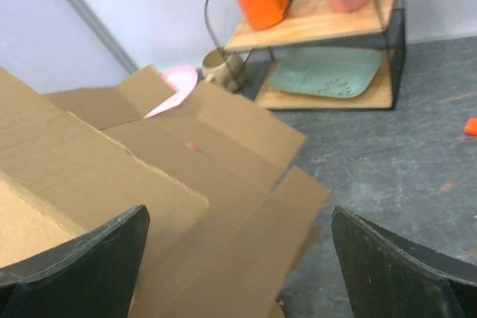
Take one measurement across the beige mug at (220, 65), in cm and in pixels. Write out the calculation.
True size: about 11.1 cm
Endpoints: (203, 58), (246, 77)
Size in pixels = sqrt((246 - 203)^2 + (77 - 58)^2) = 47 px
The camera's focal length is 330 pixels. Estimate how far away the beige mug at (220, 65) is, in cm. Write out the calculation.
Depth = focal length * true size / size in pixels = 330 * 11.1 / 47 = 77.9 cm
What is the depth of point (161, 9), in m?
0.84
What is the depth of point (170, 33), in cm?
89.8
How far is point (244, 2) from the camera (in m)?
0.56
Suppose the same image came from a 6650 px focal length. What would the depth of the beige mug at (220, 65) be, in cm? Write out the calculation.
Depth = focal length * true size / size in pixels = 6650 * 11.1 / 47 = 1570.5 cm
